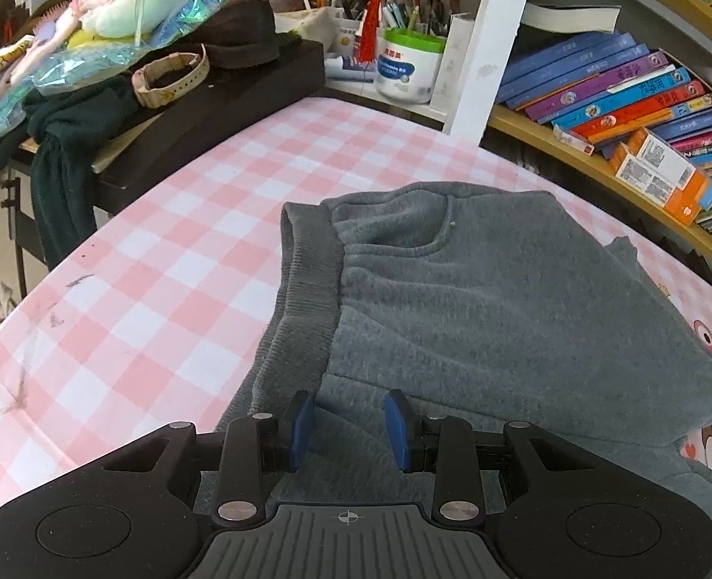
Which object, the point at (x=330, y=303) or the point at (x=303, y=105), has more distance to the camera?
point at (x=303, y=105)
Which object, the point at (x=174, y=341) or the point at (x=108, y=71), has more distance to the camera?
point at (x=108, y=71)
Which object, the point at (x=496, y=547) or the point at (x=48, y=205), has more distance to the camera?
point at (x=48, y=205)
